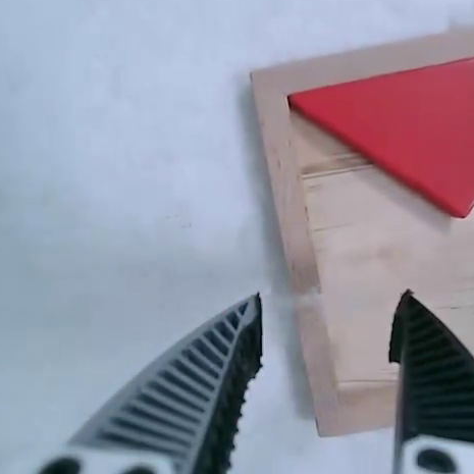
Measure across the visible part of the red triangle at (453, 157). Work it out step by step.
True size ≈ 4.8 cm
Edge pixels: (436, 65), (465, 215)
Size in pixels = √((465 − 436)² + (215 − 65)²) = 153 px
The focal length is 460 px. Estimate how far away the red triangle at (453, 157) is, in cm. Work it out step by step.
Depth = focal length × true size / size in pixels = 460 × 4.8 / 153 = 14.4 cm
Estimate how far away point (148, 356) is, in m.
0.16
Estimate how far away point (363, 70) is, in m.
0.14
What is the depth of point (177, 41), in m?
0.15
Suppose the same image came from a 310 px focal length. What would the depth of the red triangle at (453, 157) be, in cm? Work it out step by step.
Depth = focal length × true size / size in pixels = 310 × 4.8 / 153 = 9.7 cm
